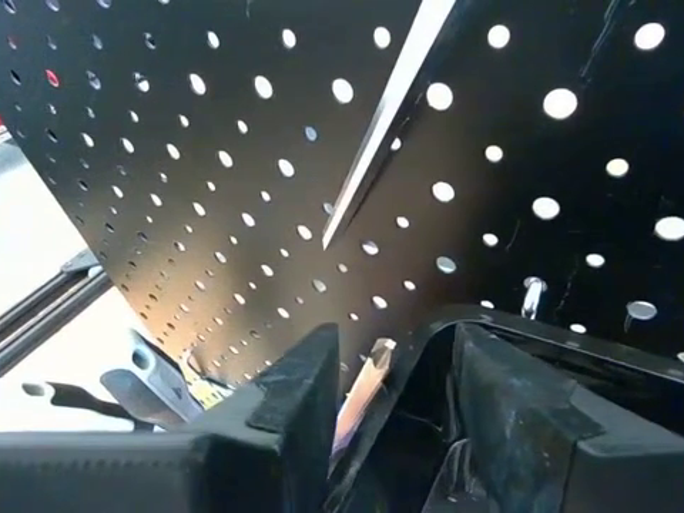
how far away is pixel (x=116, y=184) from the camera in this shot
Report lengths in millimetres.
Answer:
It's about 201 mm away.
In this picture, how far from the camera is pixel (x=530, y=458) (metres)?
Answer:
About 0.068 m.
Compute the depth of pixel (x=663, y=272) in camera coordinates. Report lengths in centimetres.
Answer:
10.0 cm from the camera.
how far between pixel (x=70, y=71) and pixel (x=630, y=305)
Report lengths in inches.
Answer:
7.5 in
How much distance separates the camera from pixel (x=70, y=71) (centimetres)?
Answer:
16.4 cm.
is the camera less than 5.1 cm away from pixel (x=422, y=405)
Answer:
no
